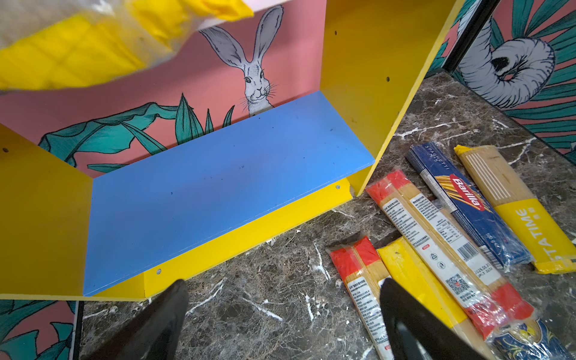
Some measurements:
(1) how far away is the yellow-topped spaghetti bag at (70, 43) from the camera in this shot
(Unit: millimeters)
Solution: 63 mm
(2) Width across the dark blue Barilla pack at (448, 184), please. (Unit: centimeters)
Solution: 7.2 cm
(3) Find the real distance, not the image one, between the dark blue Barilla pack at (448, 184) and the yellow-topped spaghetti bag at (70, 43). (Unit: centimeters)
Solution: 55.5 cm
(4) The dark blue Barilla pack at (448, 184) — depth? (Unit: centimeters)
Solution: 42.5 cm
